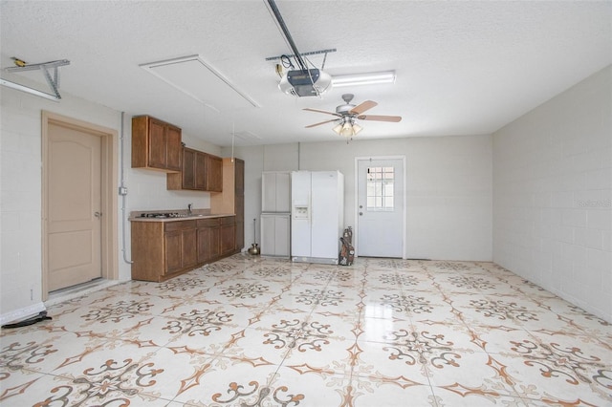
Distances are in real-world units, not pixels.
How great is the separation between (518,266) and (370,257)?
2.49m

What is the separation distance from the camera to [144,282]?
156 inches

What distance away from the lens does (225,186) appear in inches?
237

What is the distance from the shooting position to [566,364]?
6.30 feet

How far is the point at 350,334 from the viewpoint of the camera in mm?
2354

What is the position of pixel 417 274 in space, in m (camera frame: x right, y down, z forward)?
(1.82, 1.17, 4.38)

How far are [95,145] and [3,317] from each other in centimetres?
226

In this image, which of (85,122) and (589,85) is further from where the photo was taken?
(85,122)

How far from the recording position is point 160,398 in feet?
5.20

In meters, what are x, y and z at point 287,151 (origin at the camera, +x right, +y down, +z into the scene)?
(-0.43, -1.20, 6.17)

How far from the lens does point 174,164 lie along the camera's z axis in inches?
179

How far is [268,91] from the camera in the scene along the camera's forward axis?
325cm

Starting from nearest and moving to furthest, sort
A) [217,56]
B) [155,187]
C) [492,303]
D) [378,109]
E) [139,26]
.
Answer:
[139,26]
[217,56]
[492,303]
[378,109]
[155,187]

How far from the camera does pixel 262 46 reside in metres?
2.30

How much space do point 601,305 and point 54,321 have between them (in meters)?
5.46

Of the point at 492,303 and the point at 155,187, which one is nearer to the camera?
the point at 492,303

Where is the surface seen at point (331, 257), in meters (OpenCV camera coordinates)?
(0.49, 1.04, 5.15)

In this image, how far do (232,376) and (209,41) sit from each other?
2.58 meters

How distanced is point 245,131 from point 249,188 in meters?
1.70

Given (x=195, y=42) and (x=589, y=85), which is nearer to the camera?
(x=195, y=42)

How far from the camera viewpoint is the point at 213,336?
231 cm

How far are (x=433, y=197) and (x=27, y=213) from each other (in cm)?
618

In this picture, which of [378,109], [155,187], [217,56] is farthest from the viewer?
[155,187]
